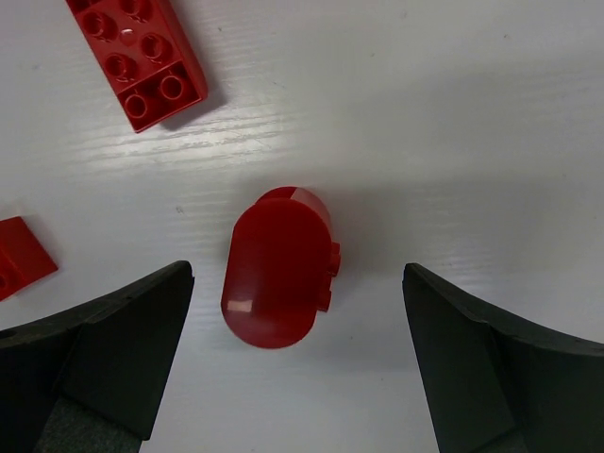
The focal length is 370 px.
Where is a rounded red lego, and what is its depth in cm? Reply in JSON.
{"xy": [284, 257], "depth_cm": 13.9}
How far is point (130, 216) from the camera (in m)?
0.174
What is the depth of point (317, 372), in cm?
18.7
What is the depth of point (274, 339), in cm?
14.6
